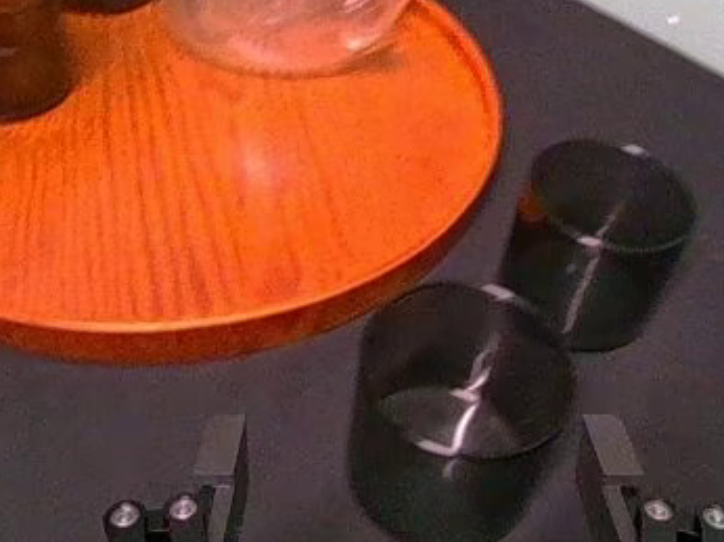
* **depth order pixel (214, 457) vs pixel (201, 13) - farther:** Pixel (201, 13)
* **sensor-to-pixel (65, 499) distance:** 270 mm
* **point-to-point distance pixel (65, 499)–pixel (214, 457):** 125 mm
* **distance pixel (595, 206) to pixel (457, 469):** 167 mm
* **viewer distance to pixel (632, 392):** 315 mm
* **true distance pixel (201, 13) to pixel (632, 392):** 277 mm
